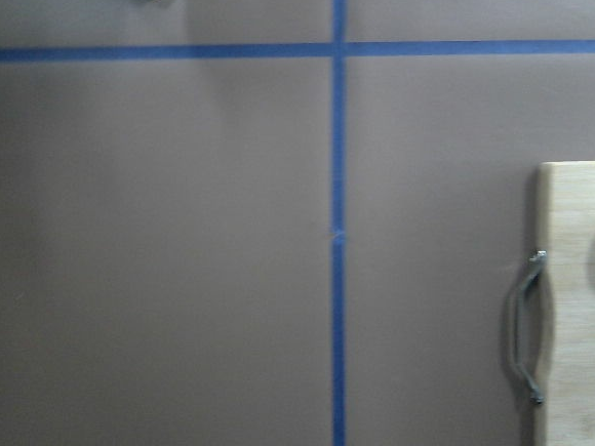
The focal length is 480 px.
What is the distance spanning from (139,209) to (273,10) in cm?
17.6

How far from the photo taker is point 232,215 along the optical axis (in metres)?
0.356

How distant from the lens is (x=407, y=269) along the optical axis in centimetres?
35.7

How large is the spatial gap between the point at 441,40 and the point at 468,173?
9.9 centimetres

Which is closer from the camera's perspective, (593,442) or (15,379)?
(593,442)

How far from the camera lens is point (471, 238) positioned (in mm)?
353

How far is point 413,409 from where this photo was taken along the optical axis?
1.196ft

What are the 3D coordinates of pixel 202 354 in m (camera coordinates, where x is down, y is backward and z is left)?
(0.100, -0.364, 0.072)

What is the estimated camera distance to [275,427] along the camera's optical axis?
367 millimetres

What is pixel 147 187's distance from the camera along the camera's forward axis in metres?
0.355

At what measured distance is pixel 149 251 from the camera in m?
0.359

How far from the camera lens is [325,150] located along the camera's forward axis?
351mm

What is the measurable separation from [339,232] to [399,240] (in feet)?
0.150

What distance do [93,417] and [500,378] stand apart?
31.2cm

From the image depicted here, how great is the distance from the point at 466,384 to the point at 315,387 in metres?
0.115

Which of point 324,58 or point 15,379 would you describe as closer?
point 324,58

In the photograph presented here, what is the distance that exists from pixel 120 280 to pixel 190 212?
0.073 m

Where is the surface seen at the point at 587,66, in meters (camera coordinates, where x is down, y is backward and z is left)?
(-0.115, -0.342, -0.212)

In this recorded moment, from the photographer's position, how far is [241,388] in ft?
1.199

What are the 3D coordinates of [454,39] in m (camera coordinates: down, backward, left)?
(-0.134, -0.343, -0.115)
